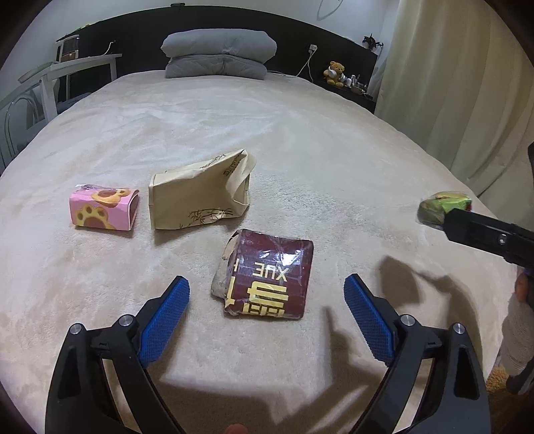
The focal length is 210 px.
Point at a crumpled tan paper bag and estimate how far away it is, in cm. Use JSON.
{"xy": [197, 193], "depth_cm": 13.8}
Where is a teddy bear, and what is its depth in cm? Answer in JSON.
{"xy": [335, 71], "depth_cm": 142.9}
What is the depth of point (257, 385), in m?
0.088
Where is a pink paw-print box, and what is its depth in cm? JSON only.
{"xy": [103, 207], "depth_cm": 12.1}
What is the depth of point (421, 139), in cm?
117.4
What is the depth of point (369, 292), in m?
0.091
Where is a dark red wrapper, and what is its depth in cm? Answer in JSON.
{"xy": [267, 280], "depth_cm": 12.2}
